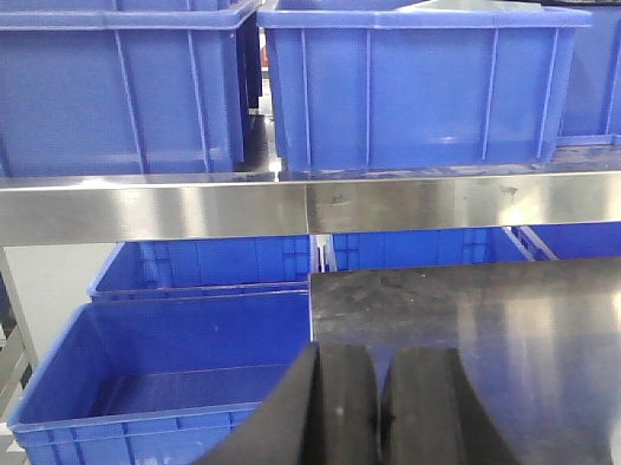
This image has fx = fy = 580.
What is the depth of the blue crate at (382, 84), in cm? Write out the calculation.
Actual size ≈ 31.9 cm
Opposite edges: (272, 84), (566, 84)
Apparent size = 566 - 272 = 294 px
Depth = focal length × actual size / apparent size = 580 × 31.9 / 294 = 62.9 cm
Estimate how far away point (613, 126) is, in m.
0.774
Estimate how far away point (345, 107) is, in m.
0.623
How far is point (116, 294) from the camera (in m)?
1.089
